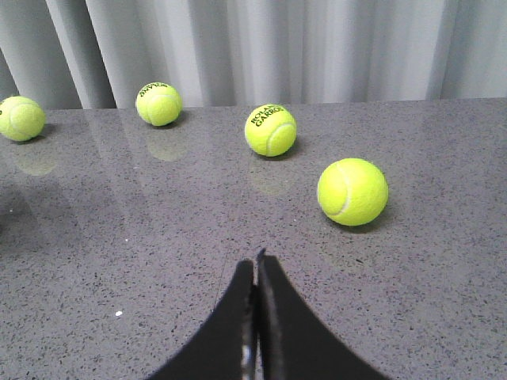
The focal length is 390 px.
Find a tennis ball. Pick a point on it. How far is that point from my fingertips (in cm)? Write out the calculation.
Where the fingertips would meet: at (261, 287), depth ≈ 11.7 cm
Tennis ball: at (352, 191), depth ≈ 35.8 cm
Forward = object depth − fingertip depth = 35.8 − 11.7 = 24.1 cm
Right of the fingertips ≈ 9.0 cm
Down from the fingertips ≈ -2.2 cm
Straight-line distance = √(forward² + right² + down²) = √(24.1² + 9.0² + (-2.2)²) = 25.8 cm
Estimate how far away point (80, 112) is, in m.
0.692
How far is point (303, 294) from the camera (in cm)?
32.8
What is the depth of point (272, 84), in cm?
65.6
